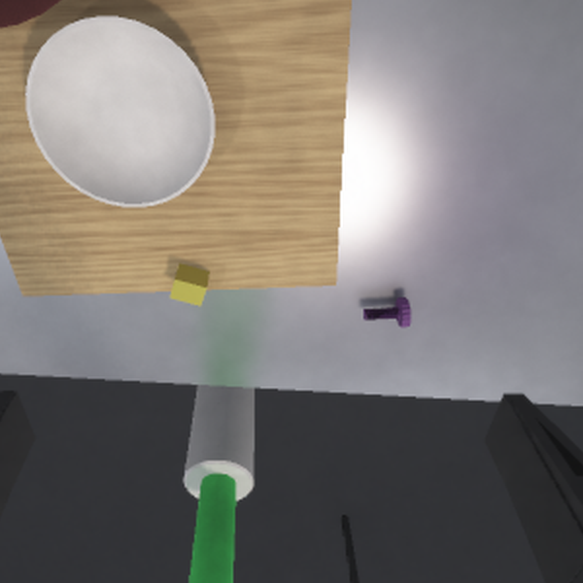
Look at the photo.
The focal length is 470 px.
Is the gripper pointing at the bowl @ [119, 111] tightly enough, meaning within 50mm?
No
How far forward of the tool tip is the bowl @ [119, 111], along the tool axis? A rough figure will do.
The bowl @ [119, 111]: 312mm.
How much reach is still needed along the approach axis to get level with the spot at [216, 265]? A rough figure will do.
The spot at [216, 265]: 313mm.
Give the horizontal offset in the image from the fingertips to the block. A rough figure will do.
It comes to 62mm to the left.
